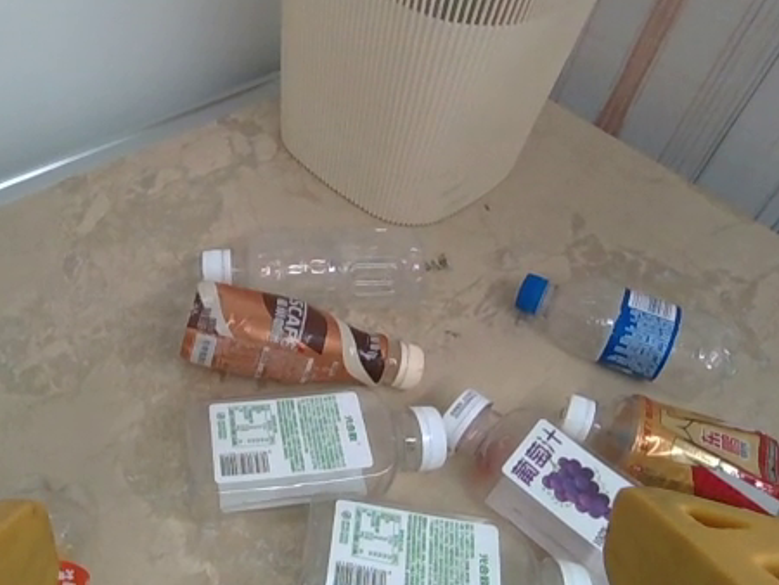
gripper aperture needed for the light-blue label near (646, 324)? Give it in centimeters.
4.2 cm
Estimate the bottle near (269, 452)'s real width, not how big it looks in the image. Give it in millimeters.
66 mm
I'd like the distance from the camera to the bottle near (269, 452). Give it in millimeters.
394 mm
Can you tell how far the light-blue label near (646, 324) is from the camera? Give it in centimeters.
48.5 cm
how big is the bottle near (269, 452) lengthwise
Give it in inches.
6.1 in
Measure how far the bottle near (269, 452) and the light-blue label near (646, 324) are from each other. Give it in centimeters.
28.9 cm
